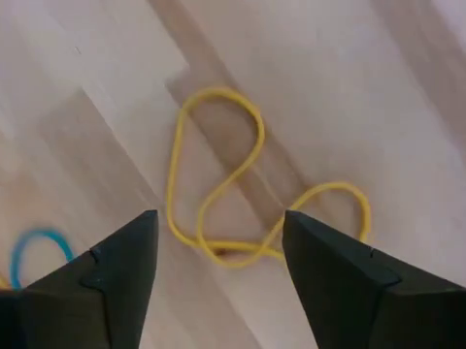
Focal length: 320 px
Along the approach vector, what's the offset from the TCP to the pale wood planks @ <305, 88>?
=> 32 mm
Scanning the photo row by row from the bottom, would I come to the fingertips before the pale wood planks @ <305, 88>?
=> yes
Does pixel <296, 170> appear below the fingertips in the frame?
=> no
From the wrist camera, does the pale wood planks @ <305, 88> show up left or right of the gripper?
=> right
